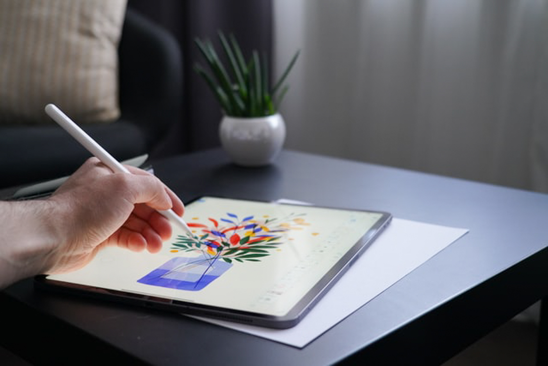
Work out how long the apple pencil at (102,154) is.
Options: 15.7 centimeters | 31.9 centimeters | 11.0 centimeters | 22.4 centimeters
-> 15.7 centimeters
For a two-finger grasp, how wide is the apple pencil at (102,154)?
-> 0.8 centimeters
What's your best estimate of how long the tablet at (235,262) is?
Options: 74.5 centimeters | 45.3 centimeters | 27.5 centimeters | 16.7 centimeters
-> 27.5 centimeters
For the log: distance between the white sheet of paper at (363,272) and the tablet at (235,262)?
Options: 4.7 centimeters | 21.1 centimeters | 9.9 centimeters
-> 9.9 centimeters
